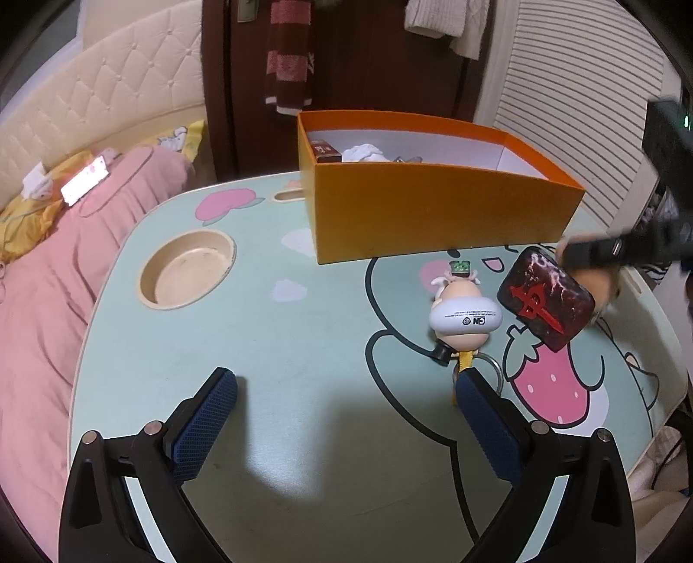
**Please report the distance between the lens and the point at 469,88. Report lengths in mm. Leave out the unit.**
571

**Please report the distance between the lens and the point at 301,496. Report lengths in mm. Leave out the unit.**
82

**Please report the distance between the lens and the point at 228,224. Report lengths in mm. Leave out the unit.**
190

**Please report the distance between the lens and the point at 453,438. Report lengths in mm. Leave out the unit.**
99

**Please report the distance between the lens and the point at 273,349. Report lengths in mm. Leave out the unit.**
125

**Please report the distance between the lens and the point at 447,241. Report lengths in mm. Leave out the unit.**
173

